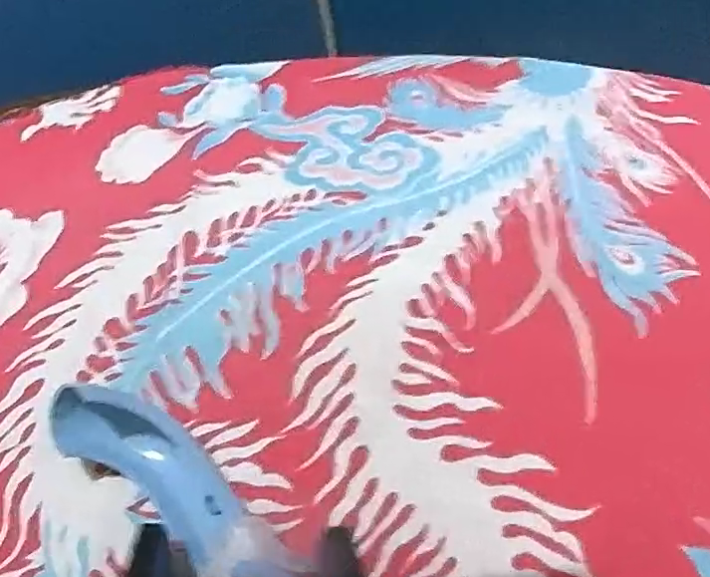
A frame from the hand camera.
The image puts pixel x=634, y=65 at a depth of 54.5 cm.
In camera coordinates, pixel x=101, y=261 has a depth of 19.1 cm.
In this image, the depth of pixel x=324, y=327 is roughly 16.4 cm.
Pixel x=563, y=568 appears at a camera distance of 11.6 cm.
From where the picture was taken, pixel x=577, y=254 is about 17.2 cm away.
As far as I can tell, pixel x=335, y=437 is 14.2 cm from the camera.
